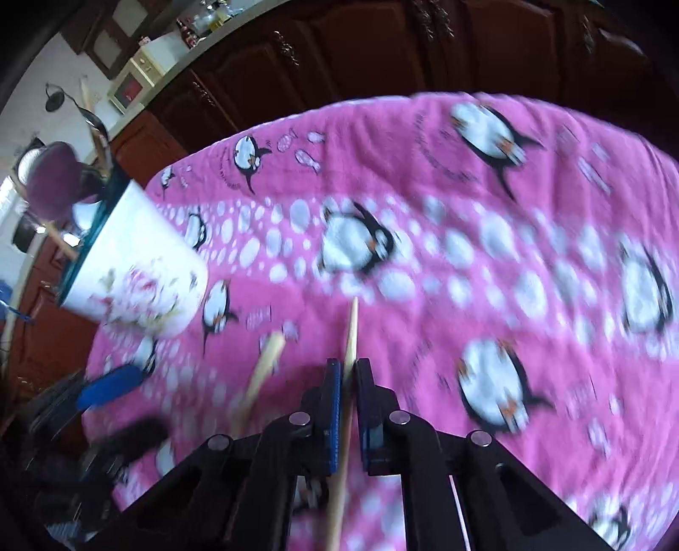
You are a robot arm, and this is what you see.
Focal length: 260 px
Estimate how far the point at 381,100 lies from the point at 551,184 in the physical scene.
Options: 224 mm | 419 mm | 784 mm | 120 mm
120 mm
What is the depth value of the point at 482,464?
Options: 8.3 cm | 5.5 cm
5.5 cm
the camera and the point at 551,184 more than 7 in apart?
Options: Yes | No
No
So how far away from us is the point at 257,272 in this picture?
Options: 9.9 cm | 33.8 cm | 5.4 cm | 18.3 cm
18.3 cm
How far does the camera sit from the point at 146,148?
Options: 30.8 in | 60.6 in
30.8 in
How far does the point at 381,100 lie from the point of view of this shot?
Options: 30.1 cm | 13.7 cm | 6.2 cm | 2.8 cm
13.7 cm
